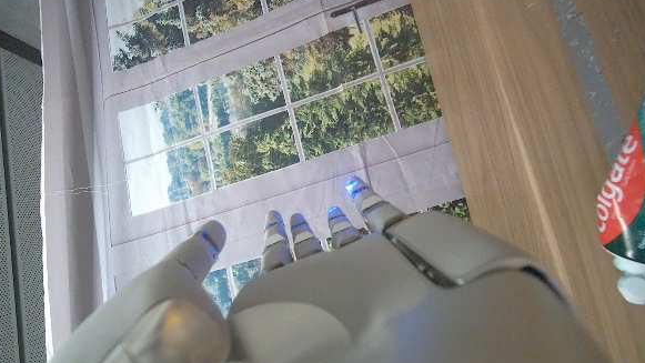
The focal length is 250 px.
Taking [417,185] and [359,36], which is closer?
[417,185]

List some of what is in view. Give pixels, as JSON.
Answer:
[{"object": "toothpaste tube", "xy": [632, 209]}]

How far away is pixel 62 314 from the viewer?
17.71 inches

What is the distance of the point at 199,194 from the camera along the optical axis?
1.677ft

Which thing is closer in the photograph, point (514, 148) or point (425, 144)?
point (514, 148)

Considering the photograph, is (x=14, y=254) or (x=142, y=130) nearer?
(x=142, y=130)

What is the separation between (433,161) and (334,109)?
215 millimetres

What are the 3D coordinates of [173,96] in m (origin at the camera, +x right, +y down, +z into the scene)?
(-0.343, -0.181, 0.555)

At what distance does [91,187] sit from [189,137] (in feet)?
0.832

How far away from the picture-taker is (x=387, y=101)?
517 mm

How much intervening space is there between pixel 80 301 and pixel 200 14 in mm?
637

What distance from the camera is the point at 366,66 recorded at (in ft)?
1.737

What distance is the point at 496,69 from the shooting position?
13.27 inches

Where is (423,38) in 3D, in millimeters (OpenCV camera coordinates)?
(197, -258, 515)

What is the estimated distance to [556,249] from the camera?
0.998 ft

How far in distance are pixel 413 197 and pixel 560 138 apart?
0.236 m

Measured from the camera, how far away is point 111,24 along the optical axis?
60.3 centimetres

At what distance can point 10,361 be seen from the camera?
0.686 m
